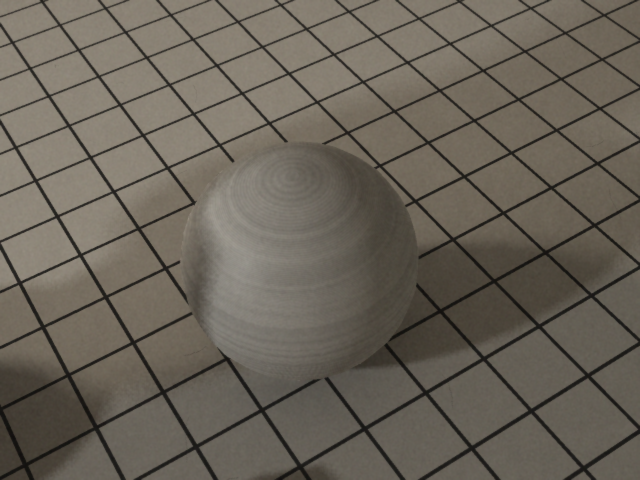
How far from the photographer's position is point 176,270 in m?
0.302

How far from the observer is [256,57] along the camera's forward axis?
1.233 feet

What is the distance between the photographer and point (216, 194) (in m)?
0.241

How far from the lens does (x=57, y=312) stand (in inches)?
11.53

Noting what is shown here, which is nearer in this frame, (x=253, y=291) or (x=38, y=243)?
(x=253, y=291)

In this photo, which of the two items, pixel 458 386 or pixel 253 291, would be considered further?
pixel 458 386

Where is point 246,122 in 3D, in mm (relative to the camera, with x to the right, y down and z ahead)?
(-28, -45, 350)

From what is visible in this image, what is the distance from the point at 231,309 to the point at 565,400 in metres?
0.102

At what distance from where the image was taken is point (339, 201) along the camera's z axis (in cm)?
23.2

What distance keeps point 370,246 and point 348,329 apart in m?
0.022

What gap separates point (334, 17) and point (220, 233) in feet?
0.613

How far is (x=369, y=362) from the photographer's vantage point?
275mm

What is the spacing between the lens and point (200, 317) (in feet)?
0.803

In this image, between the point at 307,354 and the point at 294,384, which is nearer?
the point at 307,354

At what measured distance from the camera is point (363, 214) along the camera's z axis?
0.765 feet

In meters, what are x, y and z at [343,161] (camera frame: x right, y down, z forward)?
(0.006, -0.021, 0.243)

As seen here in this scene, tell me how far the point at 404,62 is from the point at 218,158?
0.291 ft
